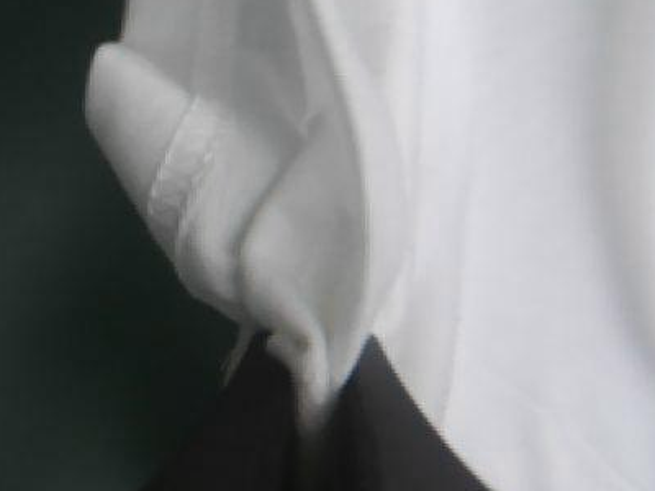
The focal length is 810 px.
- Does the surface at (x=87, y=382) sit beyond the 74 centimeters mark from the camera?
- no
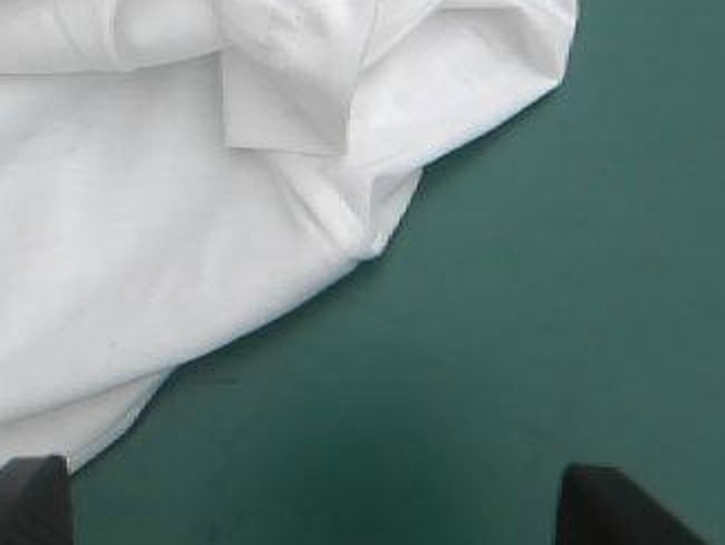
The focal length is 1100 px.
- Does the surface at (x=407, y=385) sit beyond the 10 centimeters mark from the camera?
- yes
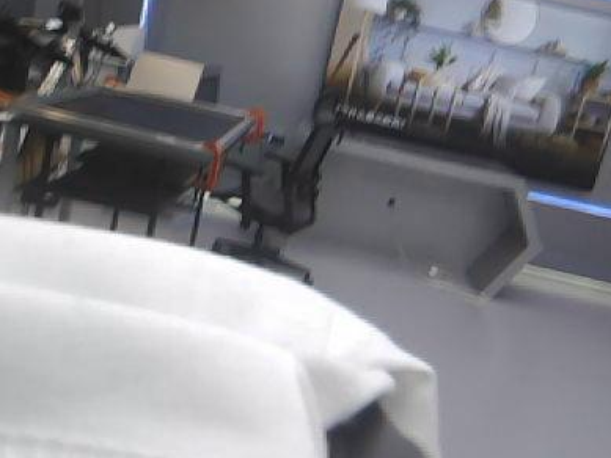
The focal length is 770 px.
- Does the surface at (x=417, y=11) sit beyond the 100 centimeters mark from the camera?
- yes
